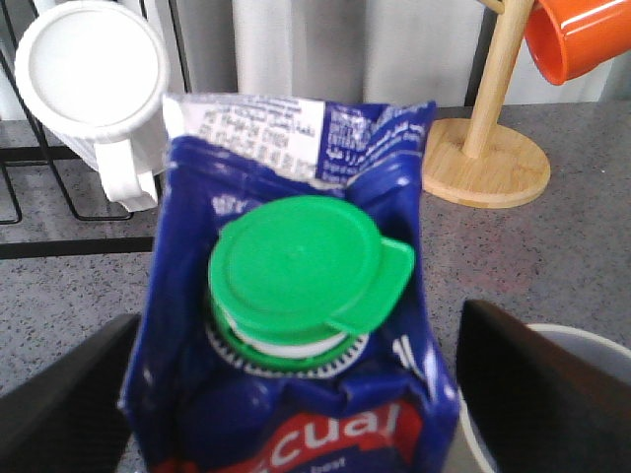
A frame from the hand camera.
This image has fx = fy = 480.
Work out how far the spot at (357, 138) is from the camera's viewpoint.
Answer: About 10.0cm from the camera.
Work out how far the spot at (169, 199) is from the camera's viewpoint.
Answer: About 8.7cm from the camera.
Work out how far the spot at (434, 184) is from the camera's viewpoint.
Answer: About 40.3cm from the camera.
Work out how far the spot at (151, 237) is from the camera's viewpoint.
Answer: About 35.7cm from the camera.
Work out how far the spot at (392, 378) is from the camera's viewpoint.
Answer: About 7.7cm from the camera.
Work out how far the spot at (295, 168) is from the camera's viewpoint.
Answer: About 9.6cm from the camera.
